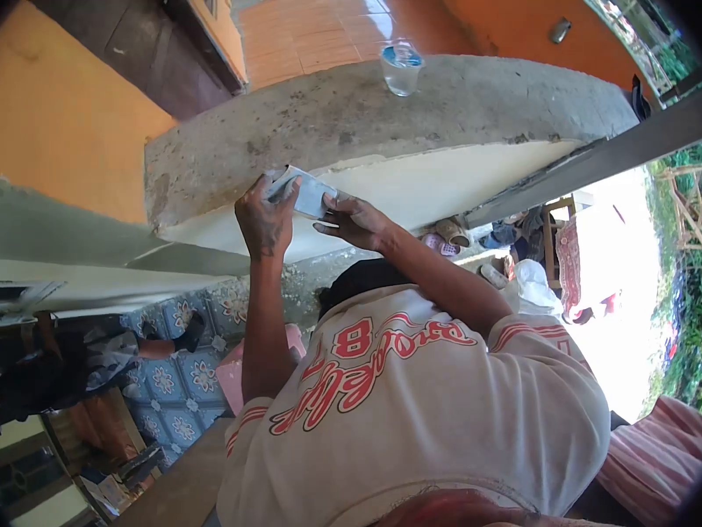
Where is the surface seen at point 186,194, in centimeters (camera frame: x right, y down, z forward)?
(-29.0, -12.4, 40.6)

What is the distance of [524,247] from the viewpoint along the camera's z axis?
4.771 feet

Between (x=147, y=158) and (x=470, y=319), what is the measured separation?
2.287ft

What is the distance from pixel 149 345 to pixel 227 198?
6.112ft

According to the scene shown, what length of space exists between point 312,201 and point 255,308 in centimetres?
19.9

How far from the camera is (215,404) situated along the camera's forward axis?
4.963 feet

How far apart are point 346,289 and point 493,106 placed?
467 mm

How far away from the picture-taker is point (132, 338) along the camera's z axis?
1025 millimetres

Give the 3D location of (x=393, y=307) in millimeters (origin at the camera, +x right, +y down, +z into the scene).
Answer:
(64, 65, 394)

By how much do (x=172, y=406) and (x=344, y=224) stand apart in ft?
6.820

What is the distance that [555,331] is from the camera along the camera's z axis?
0.915 ft

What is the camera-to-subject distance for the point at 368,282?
1.635ft

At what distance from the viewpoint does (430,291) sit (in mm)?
433

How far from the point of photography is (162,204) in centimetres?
41.3

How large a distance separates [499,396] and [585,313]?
1.763 meters

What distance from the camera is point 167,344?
151.7cm

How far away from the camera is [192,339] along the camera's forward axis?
5.014 feet

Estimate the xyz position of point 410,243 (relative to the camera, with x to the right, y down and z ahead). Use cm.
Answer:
(9.8, -3.2, 43.5)
